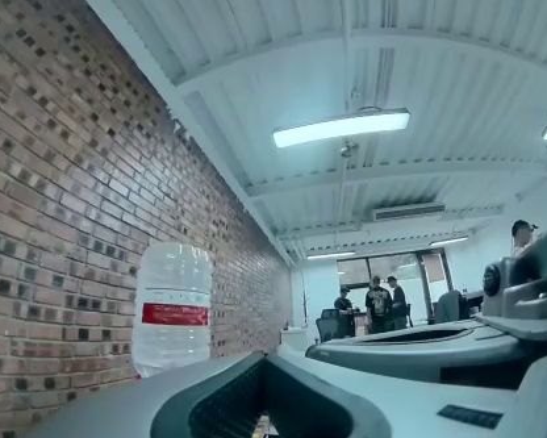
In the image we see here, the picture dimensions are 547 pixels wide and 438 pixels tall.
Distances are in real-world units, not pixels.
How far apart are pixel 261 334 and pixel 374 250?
3.494 metres

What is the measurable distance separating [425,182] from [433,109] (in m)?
1.404

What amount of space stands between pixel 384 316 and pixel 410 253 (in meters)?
2.314

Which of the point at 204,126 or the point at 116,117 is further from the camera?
the point at 204,126

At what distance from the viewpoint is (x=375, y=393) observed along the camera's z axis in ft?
0.166

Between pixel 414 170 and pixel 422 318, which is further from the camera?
pixel 422 318

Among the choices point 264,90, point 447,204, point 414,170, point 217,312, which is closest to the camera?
point 217,312

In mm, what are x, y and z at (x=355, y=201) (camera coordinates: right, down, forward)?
(1385, -310, 3248)

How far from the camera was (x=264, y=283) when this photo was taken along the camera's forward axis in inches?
110.46

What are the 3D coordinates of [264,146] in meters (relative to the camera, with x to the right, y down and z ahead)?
(-0.094, -0.821, 2.215)

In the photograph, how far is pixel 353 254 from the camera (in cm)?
464.5

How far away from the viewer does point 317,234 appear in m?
3.772

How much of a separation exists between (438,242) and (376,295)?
8.749 ft

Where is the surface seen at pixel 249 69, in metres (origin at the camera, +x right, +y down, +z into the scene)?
(-0.168, -1.095, 1.290)

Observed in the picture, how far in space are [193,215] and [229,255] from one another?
609mm

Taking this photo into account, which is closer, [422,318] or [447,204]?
[447,204]

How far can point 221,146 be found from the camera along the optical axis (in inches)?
81.80

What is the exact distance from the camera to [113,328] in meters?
0.598

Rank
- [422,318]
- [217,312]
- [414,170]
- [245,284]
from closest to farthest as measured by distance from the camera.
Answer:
[217,312] → [245,284] → [414,170] → [422,318]

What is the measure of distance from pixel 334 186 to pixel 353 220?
51.31 inches

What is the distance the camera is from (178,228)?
1.172 metres

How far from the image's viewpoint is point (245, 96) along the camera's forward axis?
1.665 metres

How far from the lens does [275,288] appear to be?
3.341m
